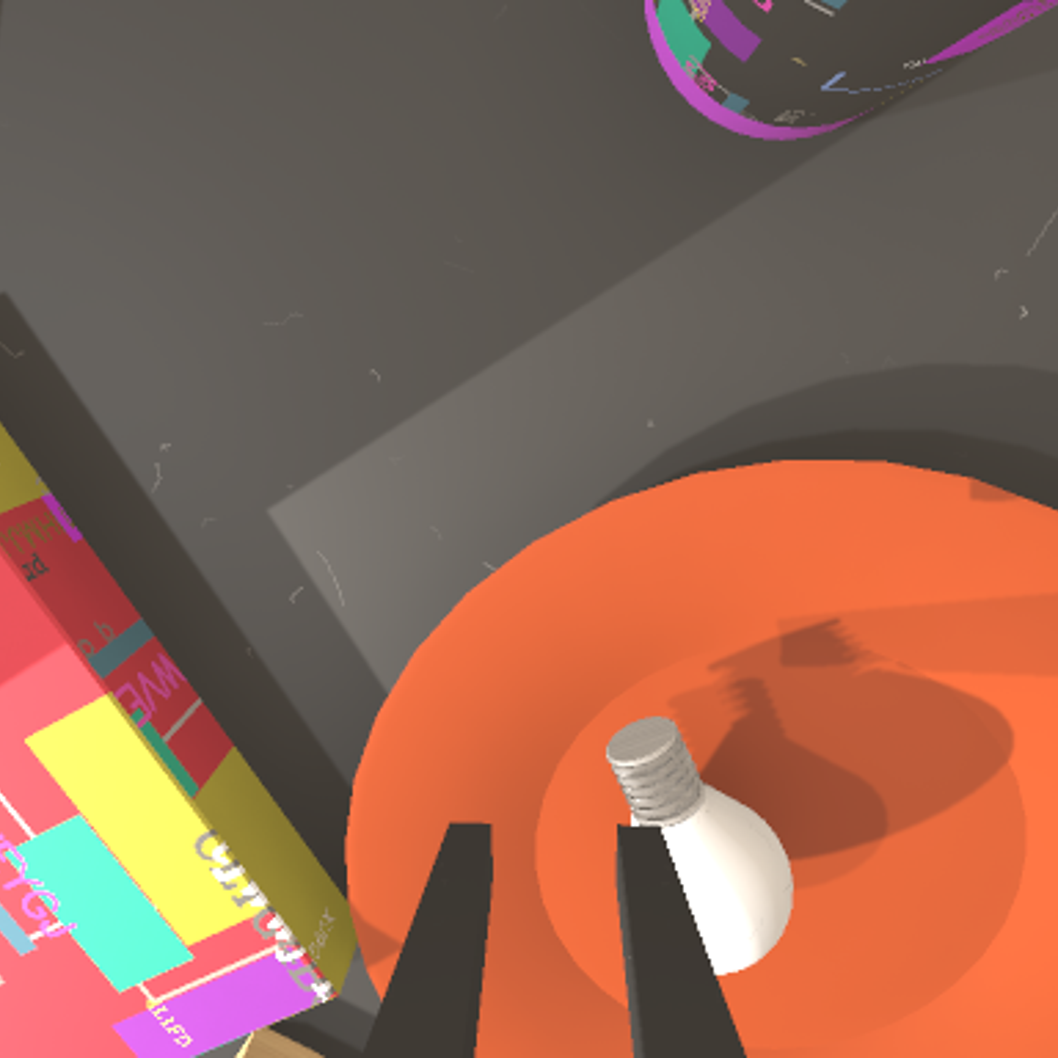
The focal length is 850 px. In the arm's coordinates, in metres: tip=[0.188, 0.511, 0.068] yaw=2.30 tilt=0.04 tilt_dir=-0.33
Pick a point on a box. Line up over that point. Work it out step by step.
Box: at (28, 759)
Spot straight below the gripper: (563, 680)
Offset right in the picture: about -0.120 m
Offset up in the picture: about -0.014 m
Picture right, in the arm's axes = (cos(yaw), sin(yaw)) = (cos(2.30), sin(2.30)) = (-0.666, 0.746)
Picture up, in the arm's axes = (-sin(yaw), cos(yaw)) = (-0.746, -0.666)
Move = offset right * picture right + offset up * picture up = -0.120 * (-0.666, 0.746) + (-0.014) * (-0.746, -0.666) = (0.090, -0.080) m
New position = tip + move = (0.188, 0.511) + (0.090, -0.080) = (0.278, 0.431) m
Length of the move = sqrt(0.090^2 + (-0.080)^2) = 0.120 m
Lined up already (within 0.02 m)? 0.120 >= 0.02, so no
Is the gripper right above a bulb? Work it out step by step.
Bulb: at (706, 844)
Spot straight below the gripper: (563, 680)
Offset right in the picture: about 0.030 m
Offset up in the picture: about -0.024 m
Picture right, in the arm's axes = (cos(yaw), sin(yaw)) = (cos(2.30), sin(2.30)) = (-0.666, 0.746)
Picture up, in the arm's axes = (-sin(yaw), cos(yaw)) = (-0.746, -0.666)
Move = offset right * picture right + offset up * picture up = 0.030 * (-0.666, 0.746) + (-0.024) * (-0.746, -0.666) = (-0.002, 0.038) m
New position = tip + move = (0.188, 0.511) + (-0.002, 0.038) = (0.186, 0.549) m
Length of the move = sqrt((-0.002)^2 + 0.038^2) = 0.038 m
Lined up (within 0.02 m)? 0.038 >= 0.02, so no
